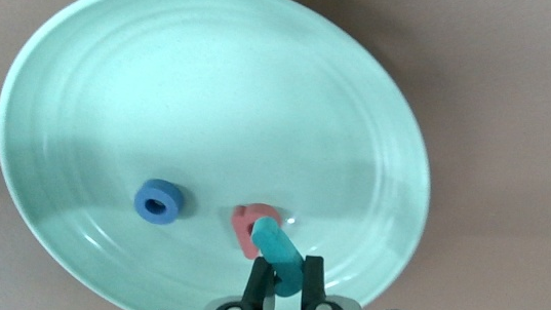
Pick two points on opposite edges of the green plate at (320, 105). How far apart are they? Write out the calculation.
Actual size ≈ 18.7 cm
Opposite edges: (1, 166), (418, 126)
Apparent size = √((418 − 1)² + (166 − 126)²) = 419 px
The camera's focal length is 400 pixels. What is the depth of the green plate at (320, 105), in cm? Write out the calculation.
Distance = focal length × actual size ÷ apparent size = 400 × 18.7 ÷ 419 = 17.9 cm
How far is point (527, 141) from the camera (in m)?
0.191
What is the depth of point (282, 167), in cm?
19.9
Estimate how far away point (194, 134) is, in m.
0.193
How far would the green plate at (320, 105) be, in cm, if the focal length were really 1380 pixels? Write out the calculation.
Distance = focal length × actual size ÷ apparent size = 1380 × 18.7 ÷ 419 = 61.6 cm
